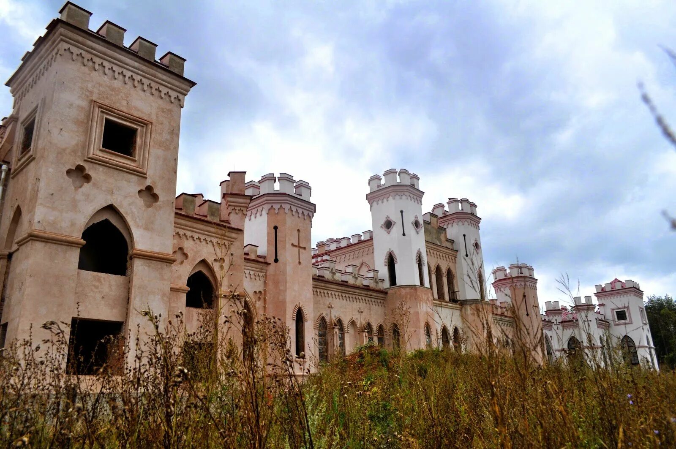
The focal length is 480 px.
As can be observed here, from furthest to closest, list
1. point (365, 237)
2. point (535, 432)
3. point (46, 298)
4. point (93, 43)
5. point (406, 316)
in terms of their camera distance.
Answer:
point (365, 237)
point (406, 316)
point (93, 43)
point (46, 298)
point (535, 432)

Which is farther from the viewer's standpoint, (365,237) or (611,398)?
(365,237)

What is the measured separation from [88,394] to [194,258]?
9.78 m

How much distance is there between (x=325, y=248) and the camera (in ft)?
104

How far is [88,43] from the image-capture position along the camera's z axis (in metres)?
11.3

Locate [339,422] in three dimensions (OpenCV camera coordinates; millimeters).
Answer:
(20, 2683, 6480)

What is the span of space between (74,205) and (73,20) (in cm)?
438

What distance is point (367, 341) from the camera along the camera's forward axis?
2264cm

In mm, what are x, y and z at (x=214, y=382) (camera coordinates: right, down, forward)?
(-1213, 1550, 4695)

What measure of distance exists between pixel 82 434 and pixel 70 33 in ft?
33.7

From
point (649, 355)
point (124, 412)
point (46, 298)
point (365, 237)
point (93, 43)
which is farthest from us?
point (649, 355)

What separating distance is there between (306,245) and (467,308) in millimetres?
12353

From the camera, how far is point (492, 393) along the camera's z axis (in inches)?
121

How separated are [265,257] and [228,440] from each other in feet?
51.9

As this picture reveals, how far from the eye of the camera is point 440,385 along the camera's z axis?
7.79 meters

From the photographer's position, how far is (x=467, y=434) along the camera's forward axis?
577 cm

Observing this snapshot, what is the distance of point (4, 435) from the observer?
12.4ft

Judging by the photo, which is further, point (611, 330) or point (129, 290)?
point (611, 330)

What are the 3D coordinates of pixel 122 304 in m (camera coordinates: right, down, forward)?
(-4.93, 1.83, 10.96)

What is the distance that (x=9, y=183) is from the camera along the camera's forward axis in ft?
38.5

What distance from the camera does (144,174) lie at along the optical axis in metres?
12.0

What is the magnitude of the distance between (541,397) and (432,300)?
2070 centimetres

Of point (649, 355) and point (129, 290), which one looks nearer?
point (129, 290)
